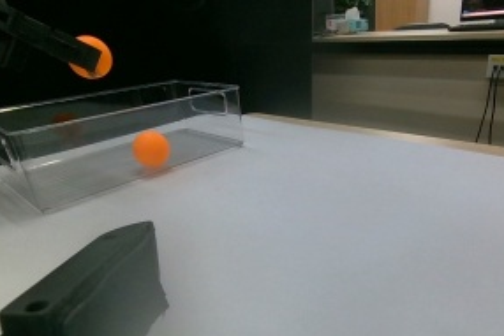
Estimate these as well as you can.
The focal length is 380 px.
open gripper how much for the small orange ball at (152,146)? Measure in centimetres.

The small orange ball at (152,146): about 3.7 centimetres.

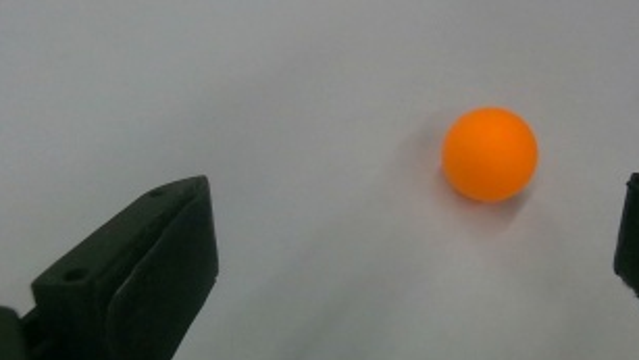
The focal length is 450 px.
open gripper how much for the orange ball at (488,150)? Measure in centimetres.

The orange ball at (488,150): about 3.8 centimetres.

